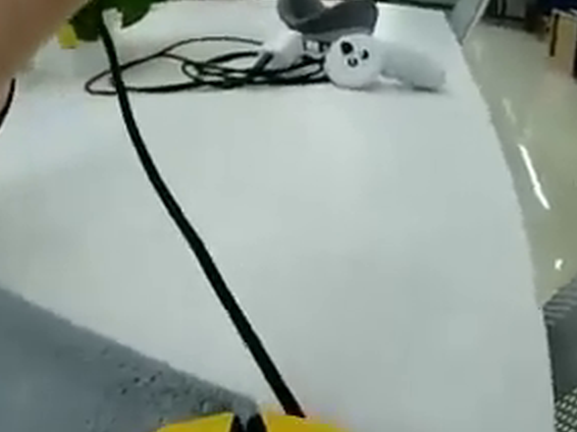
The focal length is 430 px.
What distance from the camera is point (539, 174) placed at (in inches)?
91.25

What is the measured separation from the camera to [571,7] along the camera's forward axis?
441.4 centimetres

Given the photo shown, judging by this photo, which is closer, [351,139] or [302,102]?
[351,139]

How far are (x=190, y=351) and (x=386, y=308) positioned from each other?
86mm

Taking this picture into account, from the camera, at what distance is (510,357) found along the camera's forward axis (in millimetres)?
159

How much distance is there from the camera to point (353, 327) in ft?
0.58

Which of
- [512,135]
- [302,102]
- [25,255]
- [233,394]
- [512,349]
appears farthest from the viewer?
[512,135]

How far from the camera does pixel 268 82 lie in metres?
0.46

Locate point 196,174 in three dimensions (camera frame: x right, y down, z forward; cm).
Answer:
(-6.2, -2.8, 28.6)

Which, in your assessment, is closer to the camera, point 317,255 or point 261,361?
point 261,361

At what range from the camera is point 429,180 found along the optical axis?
11.29 inches

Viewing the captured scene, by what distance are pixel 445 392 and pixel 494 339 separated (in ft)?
0.13

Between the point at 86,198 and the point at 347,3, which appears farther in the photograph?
the point at 347,3

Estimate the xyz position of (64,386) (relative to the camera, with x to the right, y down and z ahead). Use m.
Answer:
(-0.084, 0.065, 0.139)

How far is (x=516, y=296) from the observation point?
0.622 feet

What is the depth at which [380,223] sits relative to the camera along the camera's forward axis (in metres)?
0.24

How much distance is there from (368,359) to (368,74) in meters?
0.35

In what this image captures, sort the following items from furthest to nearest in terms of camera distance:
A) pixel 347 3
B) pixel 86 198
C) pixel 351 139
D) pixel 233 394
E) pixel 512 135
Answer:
pixel 512 135
pixel 347 3
pixel 351 139
pixel 86 198
pixel 233 394

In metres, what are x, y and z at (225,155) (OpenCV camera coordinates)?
(-0.046, -0.044, 0.311)

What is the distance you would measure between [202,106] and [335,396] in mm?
324

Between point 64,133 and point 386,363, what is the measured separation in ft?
1.11

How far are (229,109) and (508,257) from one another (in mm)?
284

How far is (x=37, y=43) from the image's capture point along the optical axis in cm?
14.5
